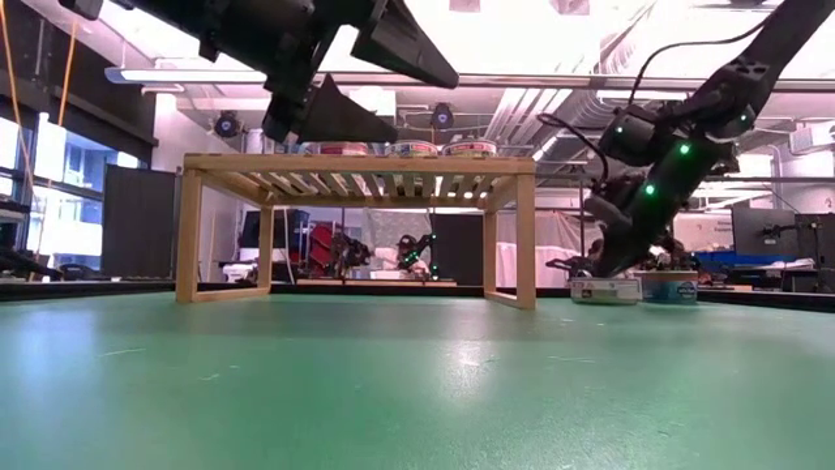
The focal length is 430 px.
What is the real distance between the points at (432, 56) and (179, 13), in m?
0.14
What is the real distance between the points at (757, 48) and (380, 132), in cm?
44.1
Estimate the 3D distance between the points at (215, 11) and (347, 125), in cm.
12.1
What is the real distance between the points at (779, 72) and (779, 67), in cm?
1.1
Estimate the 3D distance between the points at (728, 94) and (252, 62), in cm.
49.8
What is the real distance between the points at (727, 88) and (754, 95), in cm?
2.8
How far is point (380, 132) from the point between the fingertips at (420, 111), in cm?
4.3
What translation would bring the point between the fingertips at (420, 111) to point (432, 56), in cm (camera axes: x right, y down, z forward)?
0.7, -1.9, -5.1
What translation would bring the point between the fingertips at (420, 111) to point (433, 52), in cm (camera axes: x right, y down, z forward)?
0.8, -2.2, -4.9
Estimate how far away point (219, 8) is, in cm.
23.1
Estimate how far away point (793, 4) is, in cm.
44.8
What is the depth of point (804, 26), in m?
0.44
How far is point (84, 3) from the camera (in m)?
0.23
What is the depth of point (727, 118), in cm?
47.1
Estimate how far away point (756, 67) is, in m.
0.47
